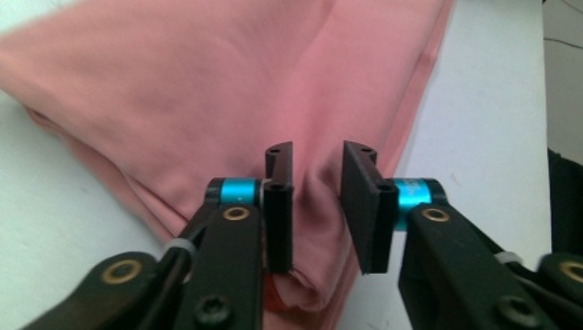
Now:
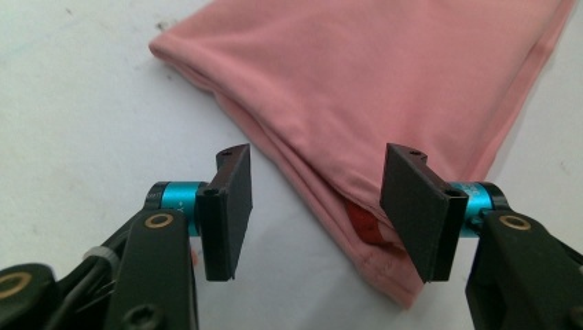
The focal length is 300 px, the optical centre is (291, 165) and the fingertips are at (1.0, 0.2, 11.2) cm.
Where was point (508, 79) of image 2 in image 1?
[399, 94]
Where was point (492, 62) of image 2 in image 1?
[383, 76]
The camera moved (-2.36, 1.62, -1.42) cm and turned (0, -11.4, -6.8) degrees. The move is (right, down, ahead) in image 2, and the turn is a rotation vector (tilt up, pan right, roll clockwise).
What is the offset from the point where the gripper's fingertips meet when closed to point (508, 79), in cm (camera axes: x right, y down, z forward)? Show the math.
Match in image 1: (399, 94)
Lens distortion: small
Corrected for the turn = (399, 94) rotated by (0, 11.4, 6.8) degrees = (481, 105)
Parallax in x = 481 - 508 = -27 px
Pixels from centre = 481 - 291 = 190 px
Depth = (focal length · move right - pixels from centre · move ahead) / parallax = (300 · (-2.36) - 190 · (-1.42)) / (-27) = (-708 - (-269.8)) / (-27) = -438.2 / (-27) = 16.2 cm
Right of the camera = (x - centre x) · depth / focal length = (508 - 291) · 16.2 / 300 = 11.7 cm
Down from the camera = (y - centre y) · depth / focal length = (79 - 165) · 16.2 / 300 = -4.6 cm
From the fingertips = (right, down, depth) - fingertips = (11.7, -4.6, 16.2) - (1.0, 0.2, 11.2) = (10.7, -4.8, 5.0) cm
Between the fingers? no
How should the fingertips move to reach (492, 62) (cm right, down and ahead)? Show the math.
Match in image 1: (383, 76)
Lens distortion: small, but the shift is too small to rely on once the turn is undone
Estimated depth ≈ 15.7 cm
Right of the camera ≈ 10.7 cm
Down from the camera ≈ -5.4 cm
From the fingertips = (right, down, depth) - fingertips = (10.7, -5.4, 15.7) - (1.0, 0.2, 11.2) = (9.7, -5.6, 4.5) cm
Between the fingers? no
